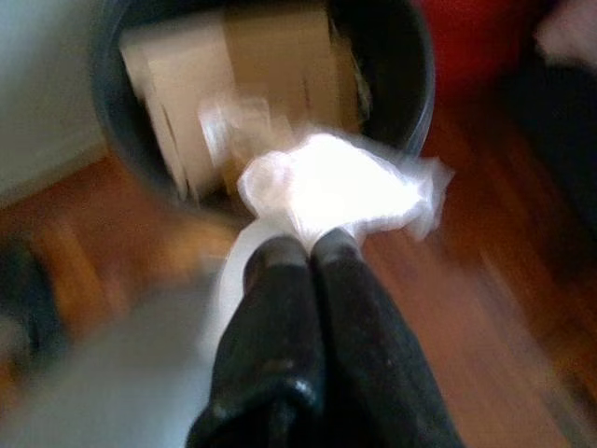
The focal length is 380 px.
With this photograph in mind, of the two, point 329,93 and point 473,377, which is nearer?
point 329,93

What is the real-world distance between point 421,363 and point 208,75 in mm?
439

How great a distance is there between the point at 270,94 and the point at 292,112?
0.105ft

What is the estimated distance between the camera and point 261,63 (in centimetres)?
42.0

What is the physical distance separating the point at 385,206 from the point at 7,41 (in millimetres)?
413

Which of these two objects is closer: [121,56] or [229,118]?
[121,56]

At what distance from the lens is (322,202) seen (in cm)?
10.1

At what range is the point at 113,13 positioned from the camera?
1.156ft

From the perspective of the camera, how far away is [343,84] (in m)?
0.41

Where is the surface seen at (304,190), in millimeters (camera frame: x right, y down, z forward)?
(2, -9, 102)

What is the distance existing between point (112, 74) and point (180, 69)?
0.259ft

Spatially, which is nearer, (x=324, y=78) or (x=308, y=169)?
(x=308, y=169)

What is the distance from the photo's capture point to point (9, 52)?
358 mm

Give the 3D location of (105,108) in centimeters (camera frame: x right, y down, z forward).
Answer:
(-17.7, -10.7, 34.5)

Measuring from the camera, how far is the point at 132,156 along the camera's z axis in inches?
13.91

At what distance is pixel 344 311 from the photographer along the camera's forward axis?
6.1 centimetres

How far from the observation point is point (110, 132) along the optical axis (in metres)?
0.34

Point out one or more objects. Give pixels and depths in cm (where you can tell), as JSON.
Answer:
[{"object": "wooden floor", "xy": [485, 308], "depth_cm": 63.1}, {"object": "black waste bin", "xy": [410, 88]}, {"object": "flattened brown cardboard box", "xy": [252, 70], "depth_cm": 42.8}, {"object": "crumpled white plastic wrapper", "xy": [332, 191], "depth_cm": 10.5}]
